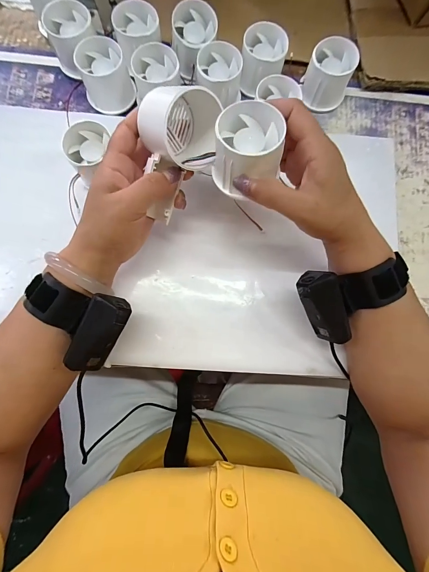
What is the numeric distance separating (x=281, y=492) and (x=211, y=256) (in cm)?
23.4

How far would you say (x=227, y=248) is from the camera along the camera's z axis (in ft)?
1.10

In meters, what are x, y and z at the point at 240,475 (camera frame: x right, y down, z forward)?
(0.022, 0.156, 0.234)

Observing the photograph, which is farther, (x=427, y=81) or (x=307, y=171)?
(x=427, y=81)

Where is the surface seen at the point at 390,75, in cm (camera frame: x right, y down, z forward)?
(21.7, -26.0, 35.0)

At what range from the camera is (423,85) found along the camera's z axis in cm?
35.5

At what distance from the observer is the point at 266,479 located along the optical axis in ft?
0.77

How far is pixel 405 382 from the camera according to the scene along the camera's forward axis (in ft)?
0.81

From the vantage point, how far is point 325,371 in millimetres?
304

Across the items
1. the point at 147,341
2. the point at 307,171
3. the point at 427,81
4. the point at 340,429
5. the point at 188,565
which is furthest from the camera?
the point at 340,429

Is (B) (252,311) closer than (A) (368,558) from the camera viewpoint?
No

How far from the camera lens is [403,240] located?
1.109 feet

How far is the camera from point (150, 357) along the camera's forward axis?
0.30 meters

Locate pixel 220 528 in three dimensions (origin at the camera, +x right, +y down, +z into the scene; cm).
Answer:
(0.4, 16.7, 19.5)

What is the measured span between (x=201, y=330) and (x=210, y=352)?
0.086 ft

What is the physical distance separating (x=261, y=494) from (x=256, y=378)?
10.53 inches

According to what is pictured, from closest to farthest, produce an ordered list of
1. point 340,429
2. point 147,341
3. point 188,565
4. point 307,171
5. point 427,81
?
point 188,565
point 307,171
point 147,341
point 427,81
point 340,429

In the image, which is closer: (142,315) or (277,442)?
(142,315)

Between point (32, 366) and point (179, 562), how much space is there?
0.602 feet

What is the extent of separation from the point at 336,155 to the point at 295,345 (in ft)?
0.63

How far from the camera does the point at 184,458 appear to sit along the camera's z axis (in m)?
0.34

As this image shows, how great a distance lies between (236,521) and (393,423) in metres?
0.17

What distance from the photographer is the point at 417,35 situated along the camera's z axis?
366 millimetres
